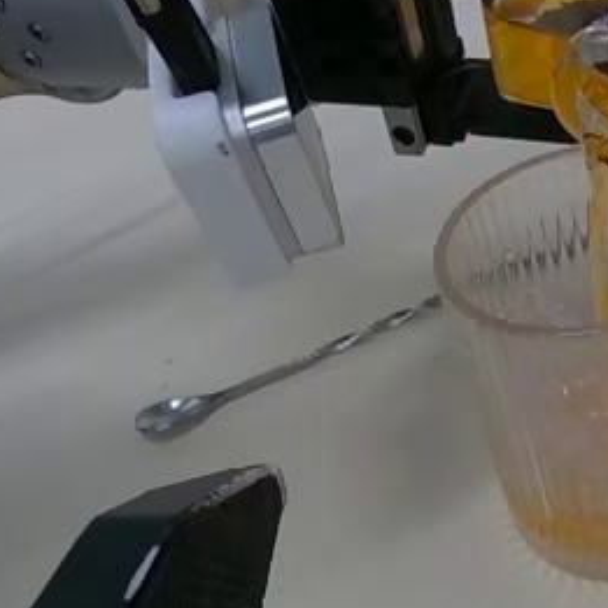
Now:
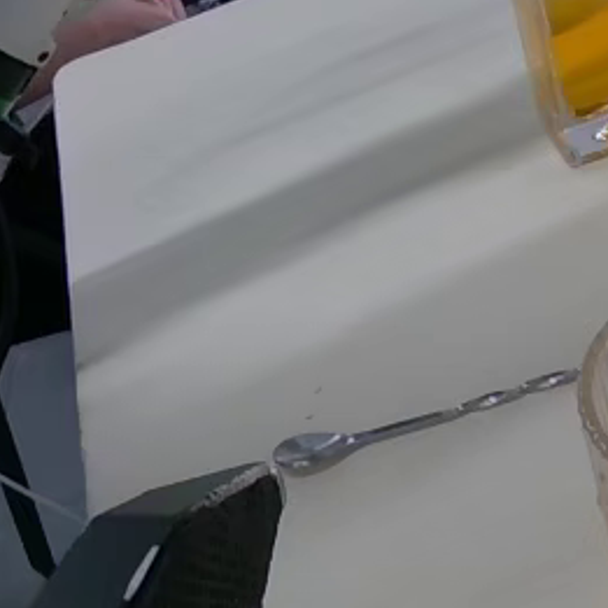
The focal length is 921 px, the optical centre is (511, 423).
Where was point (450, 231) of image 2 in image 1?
hidden
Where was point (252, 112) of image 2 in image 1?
[53, 112]
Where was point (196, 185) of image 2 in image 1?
[4, 187]
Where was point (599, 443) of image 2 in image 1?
[461, 312]
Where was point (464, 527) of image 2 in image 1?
[338, 458]
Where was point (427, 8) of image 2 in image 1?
hidden
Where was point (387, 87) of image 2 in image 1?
hidden
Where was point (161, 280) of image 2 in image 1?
out of view
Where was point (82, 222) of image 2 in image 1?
out of view
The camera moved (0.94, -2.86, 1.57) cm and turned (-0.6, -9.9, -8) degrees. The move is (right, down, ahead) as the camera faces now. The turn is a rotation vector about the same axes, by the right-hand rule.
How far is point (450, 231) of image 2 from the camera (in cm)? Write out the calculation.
Match in image 1: hidden, so can't triangulate
Estimated depth ~ 39.7 cm
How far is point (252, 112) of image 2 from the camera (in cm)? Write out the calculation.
Match in image 1: (53, 112)
Lens distortion: too large to triangulate
Estimated depth ~ 50.8 cm
